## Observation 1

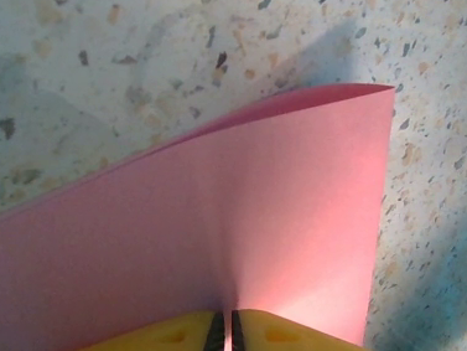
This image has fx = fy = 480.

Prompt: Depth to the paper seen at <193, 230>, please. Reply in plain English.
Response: Estimated at 7.9 cm.

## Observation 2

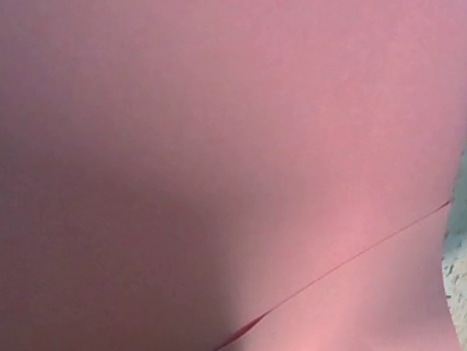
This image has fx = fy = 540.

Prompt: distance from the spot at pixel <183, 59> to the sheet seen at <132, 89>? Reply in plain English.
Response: Approximately 0.7 cm.

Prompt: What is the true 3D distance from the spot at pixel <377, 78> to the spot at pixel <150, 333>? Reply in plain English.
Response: Approximately 5.3 cm.

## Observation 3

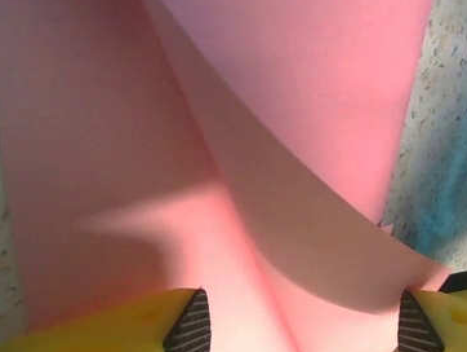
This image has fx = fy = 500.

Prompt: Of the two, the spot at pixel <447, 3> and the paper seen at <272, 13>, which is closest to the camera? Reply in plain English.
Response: The paper seen at <272, 13> is in front.

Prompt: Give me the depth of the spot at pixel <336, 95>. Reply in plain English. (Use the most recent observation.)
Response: Looks like 10.8 cm.

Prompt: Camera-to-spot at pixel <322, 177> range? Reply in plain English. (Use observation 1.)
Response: 9.4 cm from the camera.

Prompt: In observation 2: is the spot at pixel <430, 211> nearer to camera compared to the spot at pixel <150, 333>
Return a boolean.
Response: False

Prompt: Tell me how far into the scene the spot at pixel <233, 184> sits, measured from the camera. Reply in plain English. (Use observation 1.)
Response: 8.0 cm from the camera.

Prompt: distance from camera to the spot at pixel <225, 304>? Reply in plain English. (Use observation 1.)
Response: About 9.1 cm from the camera.

